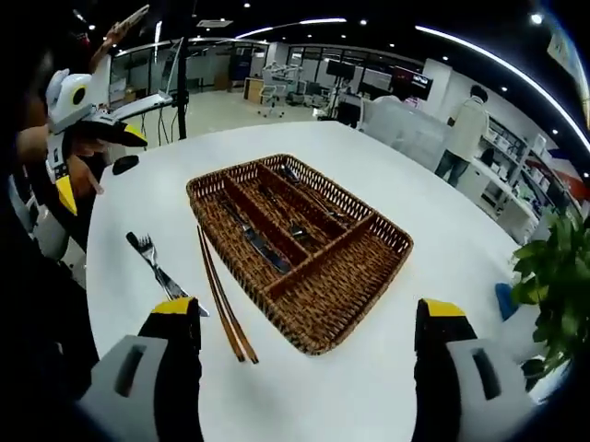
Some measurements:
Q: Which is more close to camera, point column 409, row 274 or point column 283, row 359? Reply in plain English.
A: The closer one is point column 283, row 359.
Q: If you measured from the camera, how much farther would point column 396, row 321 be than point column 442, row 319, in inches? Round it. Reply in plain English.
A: It's 7 inches deeper.
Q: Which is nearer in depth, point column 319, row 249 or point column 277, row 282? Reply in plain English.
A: Point column 277, row 282, I think.
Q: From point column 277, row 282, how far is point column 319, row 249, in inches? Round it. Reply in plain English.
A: It comes to 5 inches.
